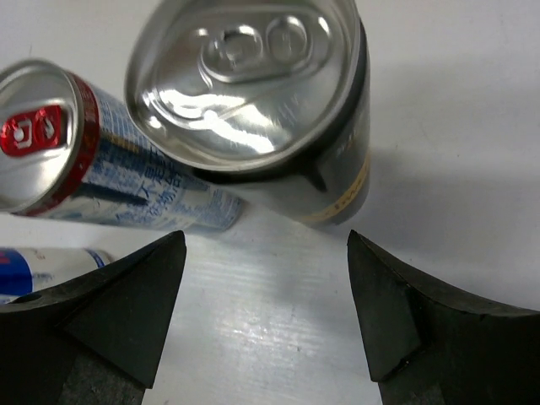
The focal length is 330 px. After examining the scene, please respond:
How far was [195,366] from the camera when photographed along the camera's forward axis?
21.7 centimetres

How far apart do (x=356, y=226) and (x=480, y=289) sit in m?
0.07

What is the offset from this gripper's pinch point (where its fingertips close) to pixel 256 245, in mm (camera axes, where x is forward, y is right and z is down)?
(68, -8, 11)

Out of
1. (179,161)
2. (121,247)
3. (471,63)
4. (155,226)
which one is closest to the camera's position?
(179,161)

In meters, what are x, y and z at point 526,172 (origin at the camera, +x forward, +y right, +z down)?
(0.179, 0.136, -0.015)

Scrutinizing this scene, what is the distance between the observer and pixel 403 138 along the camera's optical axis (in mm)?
200

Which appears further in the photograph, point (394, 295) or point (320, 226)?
point (320, 226)

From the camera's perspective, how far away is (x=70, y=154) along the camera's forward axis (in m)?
0.10

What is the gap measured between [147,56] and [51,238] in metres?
0.25

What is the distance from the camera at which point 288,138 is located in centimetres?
6.8

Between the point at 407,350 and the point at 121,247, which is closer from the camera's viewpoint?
the point at 407,350

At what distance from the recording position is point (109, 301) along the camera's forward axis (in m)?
0.08

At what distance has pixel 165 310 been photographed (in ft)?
0.41

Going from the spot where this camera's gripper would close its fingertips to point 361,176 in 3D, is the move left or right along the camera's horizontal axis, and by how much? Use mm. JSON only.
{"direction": "right", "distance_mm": 39}

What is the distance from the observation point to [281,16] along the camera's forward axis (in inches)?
2.80

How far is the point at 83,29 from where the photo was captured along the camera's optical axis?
0.958 ft

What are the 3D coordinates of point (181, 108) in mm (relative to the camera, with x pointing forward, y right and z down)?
(75, -21, -21)

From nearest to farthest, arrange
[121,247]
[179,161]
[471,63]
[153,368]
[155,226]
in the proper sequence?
[179,161] < [153,368] < [155,226] < [471,63] < [121,247]

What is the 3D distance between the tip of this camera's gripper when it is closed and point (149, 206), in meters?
0.05

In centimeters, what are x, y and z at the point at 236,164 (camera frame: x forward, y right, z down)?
(7.0, -0.9, -0.8)

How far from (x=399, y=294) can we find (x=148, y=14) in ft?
0.96

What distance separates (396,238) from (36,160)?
0.17m

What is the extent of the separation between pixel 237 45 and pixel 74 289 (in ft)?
0.23

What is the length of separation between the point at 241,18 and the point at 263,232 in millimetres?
156

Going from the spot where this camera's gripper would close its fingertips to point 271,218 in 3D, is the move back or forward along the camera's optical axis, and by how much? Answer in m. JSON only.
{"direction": "forward", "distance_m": 0.067}

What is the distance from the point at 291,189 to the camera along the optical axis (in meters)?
0.09

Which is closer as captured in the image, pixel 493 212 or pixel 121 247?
pixel 493 212
